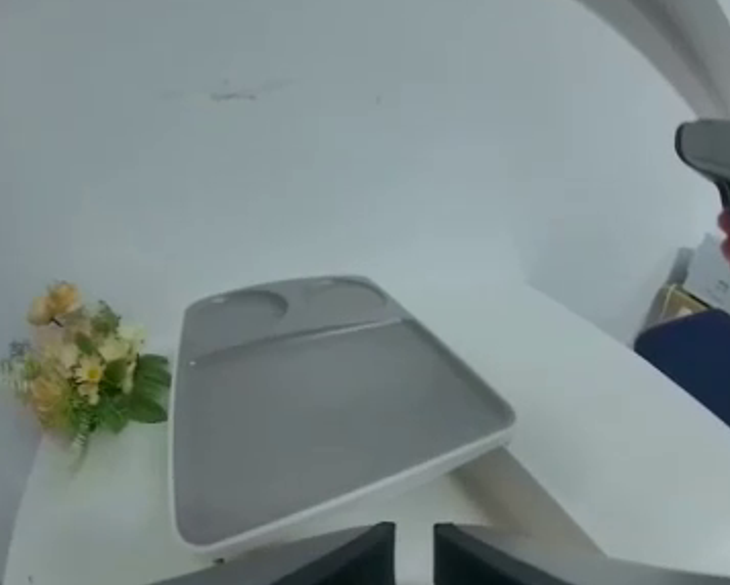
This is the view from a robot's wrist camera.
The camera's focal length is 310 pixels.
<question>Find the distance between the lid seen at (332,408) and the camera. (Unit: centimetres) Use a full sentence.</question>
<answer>The lid seen at (332,408) is at a depth of 18.0 cm.</answer>
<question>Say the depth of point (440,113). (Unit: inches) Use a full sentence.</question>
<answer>Point (440,113) has a depth from the camera of 17.1 in.</answer>
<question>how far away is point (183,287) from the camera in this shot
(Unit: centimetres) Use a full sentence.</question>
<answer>Point (183,287) is at a depth of 39.9 cm.</answer>
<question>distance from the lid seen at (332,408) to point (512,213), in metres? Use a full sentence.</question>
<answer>The direct distance between the lid seen at (332,408) and point (512,213) works out to 0.522 m.</answer>
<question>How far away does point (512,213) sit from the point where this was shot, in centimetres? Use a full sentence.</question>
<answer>Along the camera's viewing axis, point (512,213) is 55.0 cm out.</answer>
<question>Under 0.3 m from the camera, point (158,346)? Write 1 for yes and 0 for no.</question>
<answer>0</answer>
